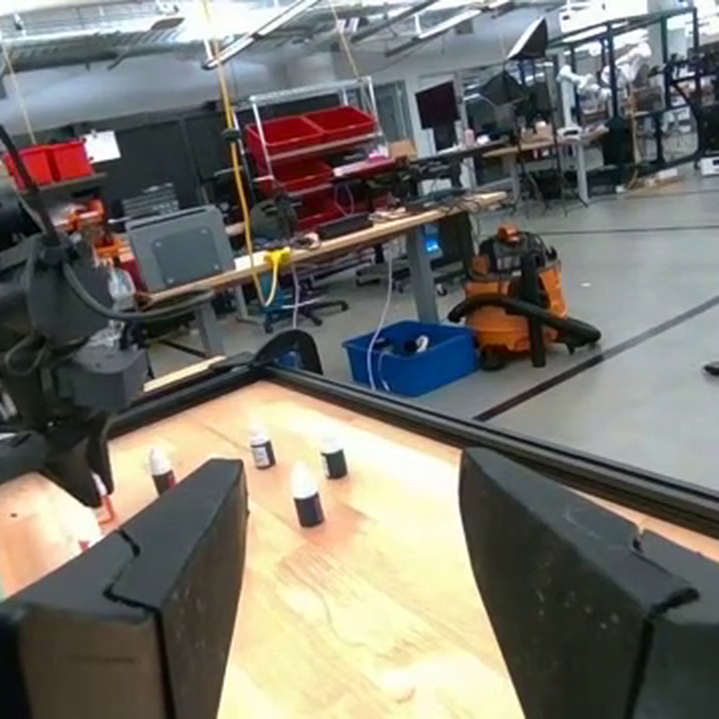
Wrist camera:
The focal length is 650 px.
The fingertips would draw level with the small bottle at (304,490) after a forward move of 0.312m.
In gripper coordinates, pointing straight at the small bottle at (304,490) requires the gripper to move down.
